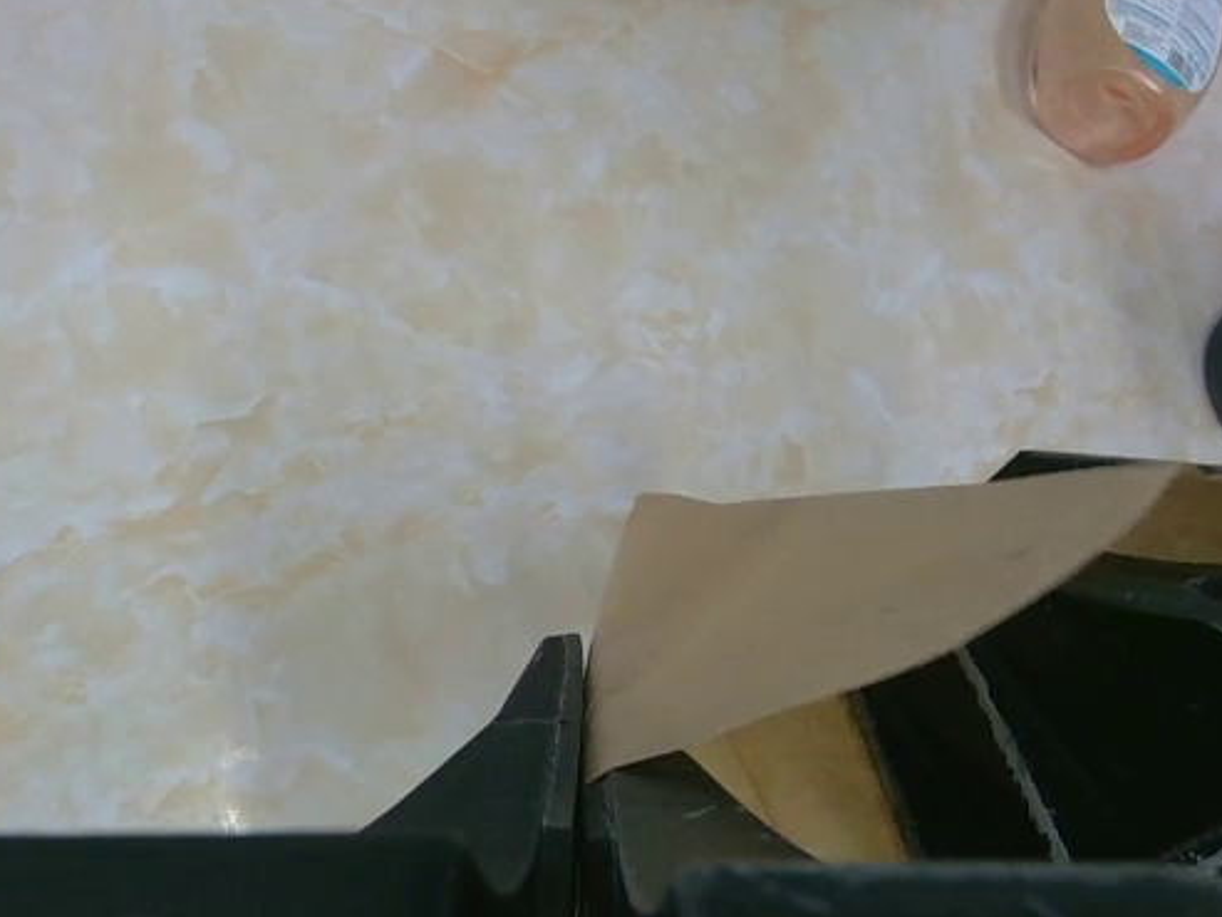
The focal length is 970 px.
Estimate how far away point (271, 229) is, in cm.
35.7
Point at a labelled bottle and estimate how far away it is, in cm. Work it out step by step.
Pixel: (1134, 26)
Edges: (1034, 58), (1220, 58)
Apparent size = 1220 - 1034 = 186 px
Real size: about 8.4 cm
Depth = focal length * real size / apparent size = 970 * 8.4 / 186 = 43.8 cm
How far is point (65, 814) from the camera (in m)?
0.303
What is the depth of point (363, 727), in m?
0.334
